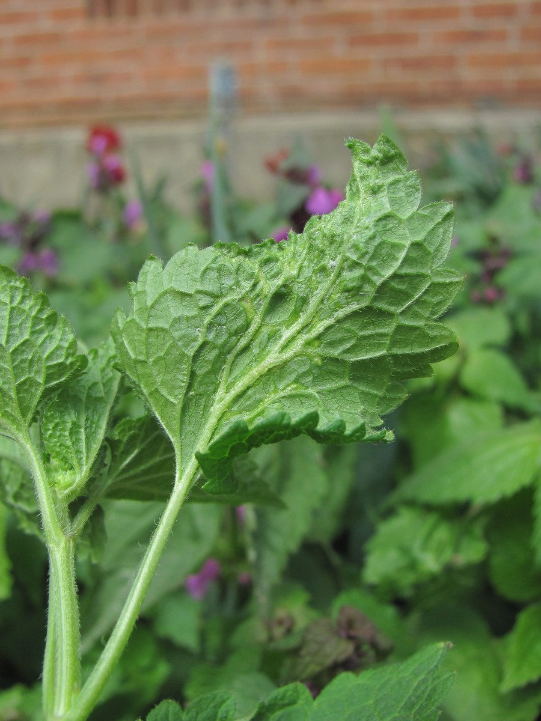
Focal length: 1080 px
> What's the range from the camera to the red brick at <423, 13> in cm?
286cm.
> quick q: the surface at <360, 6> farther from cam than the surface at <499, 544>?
Yes.
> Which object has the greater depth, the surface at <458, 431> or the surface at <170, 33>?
The surface at <170, 33>.
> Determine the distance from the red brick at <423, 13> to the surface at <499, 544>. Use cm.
201cm.
